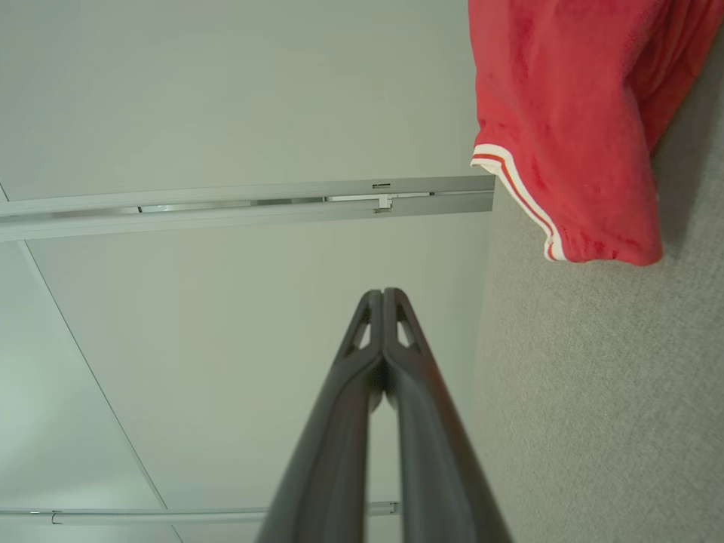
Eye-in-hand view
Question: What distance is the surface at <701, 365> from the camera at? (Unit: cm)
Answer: Close to 12.4 cm.

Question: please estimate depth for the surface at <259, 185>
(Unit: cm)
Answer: Roughly 56.8 cm from the viewpoint.

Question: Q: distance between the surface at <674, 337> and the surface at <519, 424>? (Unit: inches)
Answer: roughly 6.8 in

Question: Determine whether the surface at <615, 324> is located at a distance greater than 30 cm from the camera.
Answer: nope

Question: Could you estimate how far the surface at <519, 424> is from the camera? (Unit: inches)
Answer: The surface at <519, 424> sits about 11.0 in away.

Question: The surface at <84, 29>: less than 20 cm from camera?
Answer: nope

